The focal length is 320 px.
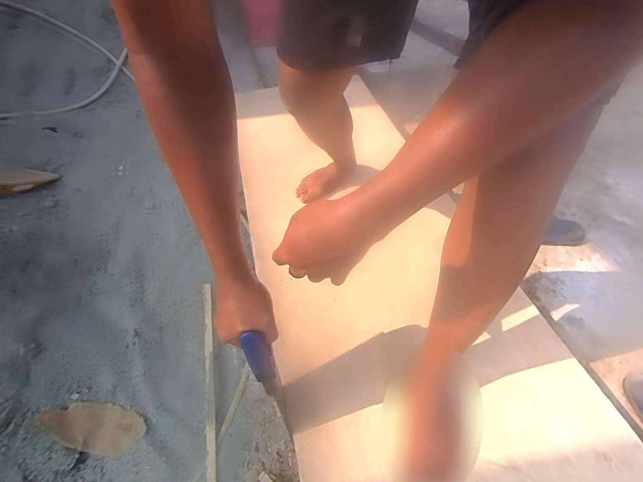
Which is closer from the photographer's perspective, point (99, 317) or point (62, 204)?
point (99, 317)

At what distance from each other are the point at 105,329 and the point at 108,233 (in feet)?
1.107

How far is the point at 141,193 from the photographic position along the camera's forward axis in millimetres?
1233

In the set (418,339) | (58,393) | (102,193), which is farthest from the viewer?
(102,193)

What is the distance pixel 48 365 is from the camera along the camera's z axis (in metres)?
0.801

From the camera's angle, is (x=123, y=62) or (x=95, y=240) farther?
(x=123, y=62)

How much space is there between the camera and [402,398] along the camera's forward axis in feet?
1.998

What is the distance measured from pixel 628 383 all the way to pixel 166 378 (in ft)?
3.568

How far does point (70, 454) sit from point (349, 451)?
25.75 inches

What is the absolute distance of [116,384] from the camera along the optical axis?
839mm

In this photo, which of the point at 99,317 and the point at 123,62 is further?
the point at 123,62

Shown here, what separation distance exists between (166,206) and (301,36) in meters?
0.938

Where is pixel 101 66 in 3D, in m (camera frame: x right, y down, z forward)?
(-1.074, -0.855, 1.546)

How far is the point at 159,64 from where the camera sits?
267 mm

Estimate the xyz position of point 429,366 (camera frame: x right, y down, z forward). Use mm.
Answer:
(180, 208, 530)

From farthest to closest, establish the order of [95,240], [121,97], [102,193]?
[121,97]
[102,193]
[95,240]

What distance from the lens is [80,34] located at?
58.54 inches

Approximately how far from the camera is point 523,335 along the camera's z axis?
703 millimetres

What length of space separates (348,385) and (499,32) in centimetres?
60.6

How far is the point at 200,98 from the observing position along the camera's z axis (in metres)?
0.305

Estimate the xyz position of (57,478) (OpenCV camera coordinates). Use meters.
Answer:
(-0.577, 0.519, 0.709)

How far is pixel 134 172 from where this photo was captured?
1324mm

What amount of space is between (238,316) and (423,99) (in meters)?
1.494
